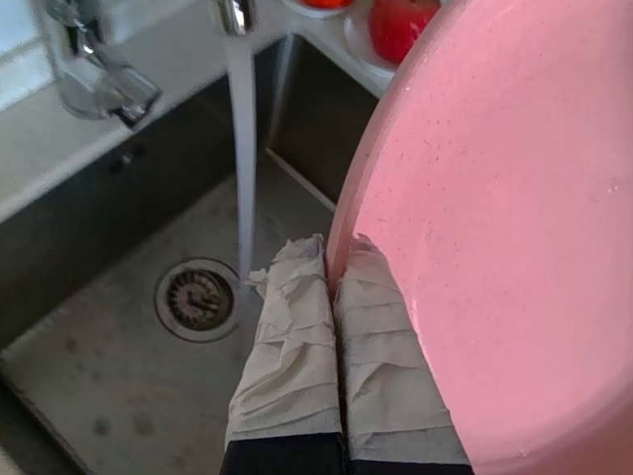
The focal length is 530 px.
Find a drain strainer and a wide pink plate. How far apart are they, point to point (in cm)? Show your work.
Drain strainer: pixel (196, 284), depth ≈ 64.7 cm
Wide pink plate: pixel (569, 186), depth ≈ 17.6 cm
Difference in the image plane ≈ 19.6 cm
Depth difference = 64.7 − 17.6 = 47.1 cm
Distance = √(difference in the image plane² + depth difference²) = √(19.6² + 47.1²) = 51.0 cm
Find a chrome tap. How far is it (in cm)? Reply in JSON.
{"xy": [106, 90], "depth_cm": 42.3}
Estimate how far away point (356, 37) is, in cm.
58.8
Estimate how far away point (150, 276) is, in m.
0.641
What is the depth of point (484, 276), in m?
0.175
